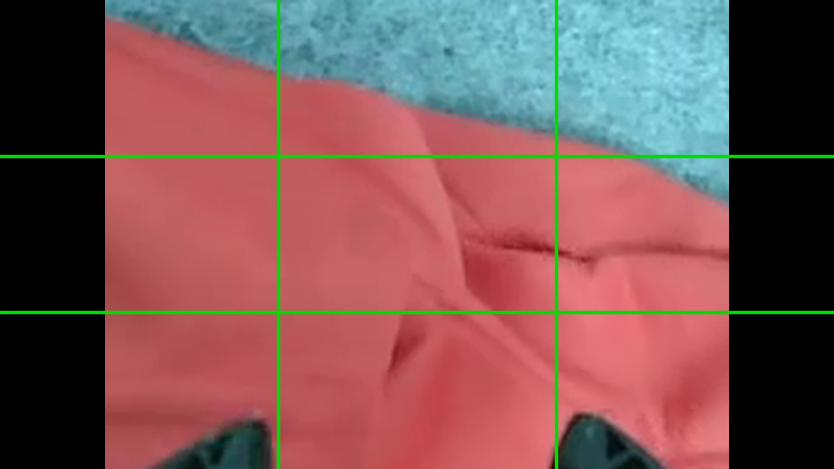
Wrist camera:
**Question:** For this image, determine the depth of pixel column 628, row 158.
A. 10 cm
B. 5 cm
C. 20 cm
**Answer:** C. 20 cm

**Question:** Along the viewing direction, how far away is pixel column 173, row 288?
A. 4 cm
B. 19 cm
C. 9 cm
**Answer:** B. 19 cm

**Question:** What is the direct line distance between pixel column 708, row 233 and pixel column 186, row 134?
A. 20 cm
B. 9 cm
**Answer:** B. 9 cm

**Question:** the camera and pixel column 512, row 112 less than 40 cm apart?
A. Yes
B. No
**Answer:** A. Yes

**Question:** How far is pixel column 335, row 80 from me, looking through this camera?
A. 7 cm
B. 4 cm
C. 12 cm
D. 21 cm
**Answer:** D. 21 cm

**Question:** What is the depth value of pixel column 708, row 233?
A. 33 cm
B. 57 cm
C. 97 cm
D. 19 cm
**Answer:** D. 19 cm

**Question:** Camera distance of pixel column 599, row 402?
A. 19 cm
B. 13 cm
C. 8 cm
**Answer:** A. 19 cm

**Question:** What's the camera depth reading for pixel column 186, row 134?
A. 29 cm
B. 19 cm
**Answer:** B. 19 cm

